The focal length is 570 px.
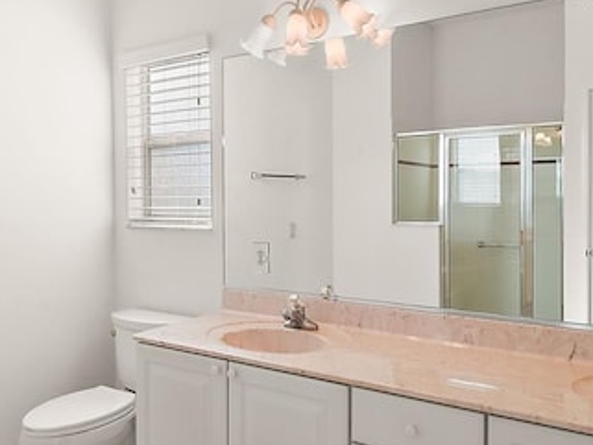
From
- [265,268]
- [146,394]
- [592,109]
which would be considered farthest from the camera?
[265,268]

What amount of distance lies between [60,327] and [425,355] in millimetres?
1755

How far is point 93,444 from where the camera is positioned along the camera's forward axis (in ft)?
7.20

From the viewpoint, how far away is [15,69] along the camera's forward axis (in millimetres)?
2466

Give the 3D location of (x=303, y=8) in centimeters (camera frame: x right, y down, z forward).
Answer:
(3, -85, 223)

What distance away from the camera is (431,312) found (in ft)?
6.49

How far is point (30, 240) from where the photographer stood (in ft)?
8.37

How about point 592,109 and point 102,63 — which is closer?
point 592,109

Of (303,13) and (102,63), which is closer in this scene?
(303,13)

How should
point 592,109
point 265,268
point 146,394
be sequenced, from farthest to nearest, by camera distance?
point 265,268, point 146,394, point 592,109

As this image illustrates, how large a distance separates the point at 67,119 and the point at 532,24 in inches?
80.7

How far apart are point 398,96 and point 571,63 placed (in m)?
0.57

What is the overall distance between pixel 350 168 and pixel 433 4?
2.11ft

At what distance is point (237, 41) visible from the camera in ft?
7.95

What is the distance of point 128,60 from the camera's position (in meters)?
2.80

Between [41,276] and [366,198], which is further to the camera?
[41,276]

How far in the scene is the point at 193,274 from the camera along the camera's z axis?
264 cm

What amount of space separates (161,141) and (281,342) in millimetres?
1202

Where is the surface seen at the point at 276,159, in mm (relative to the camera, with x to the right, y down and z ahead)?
(-86, -264, 2364)

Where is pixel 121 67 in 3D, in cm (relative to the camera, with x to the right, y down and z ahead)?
(-89, -79, 284)

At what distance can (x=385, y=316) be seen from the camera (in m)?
2.08

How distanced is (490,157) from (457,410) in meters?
0.84

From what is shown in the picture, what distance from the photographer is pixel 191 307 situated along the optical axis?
265 cm
